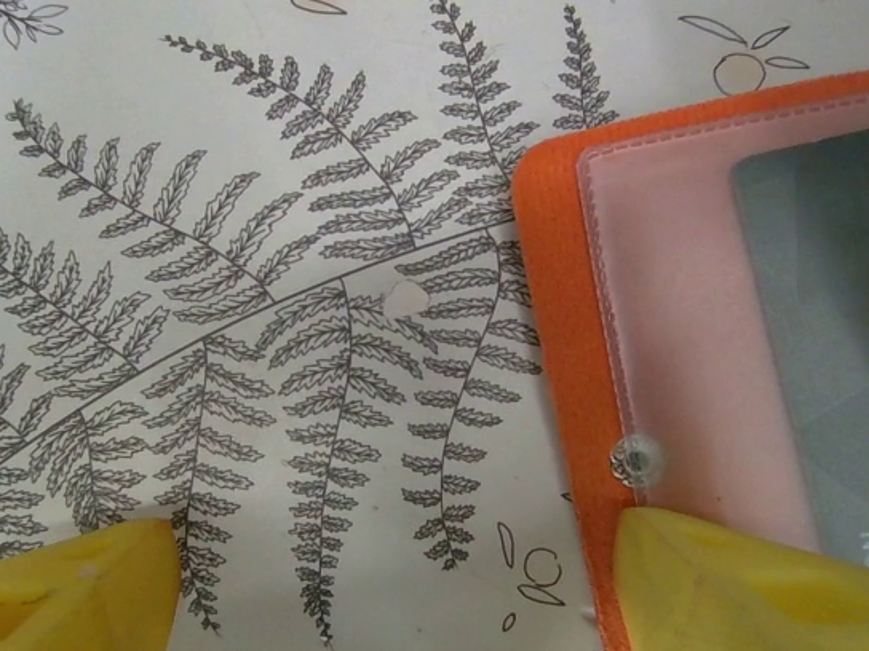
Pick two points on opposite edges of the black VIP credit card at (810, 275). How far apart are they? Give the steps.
True size ≈ 5.4 cm
Edge pixels: (810, 144), (810, 500)
Size in pixels = 500 − 144 = 356 px
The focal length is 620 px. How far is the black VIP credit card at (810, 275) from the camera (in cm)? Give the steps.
Depth = focal length × true size ÷ size in pixels = 620 × 5.4 ÷ 356 = 9.4 cm
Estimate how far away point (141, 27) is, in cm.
10.7
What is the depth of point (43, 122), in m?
0.11
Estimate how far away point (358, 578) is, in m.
0.10
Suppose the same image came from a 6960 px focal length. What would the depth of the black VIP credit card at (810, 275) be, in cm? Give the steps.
Depth = focal length × true size ÷ size in pixels = 6960 × 5.4 ÷ 356 = 105.6 cm
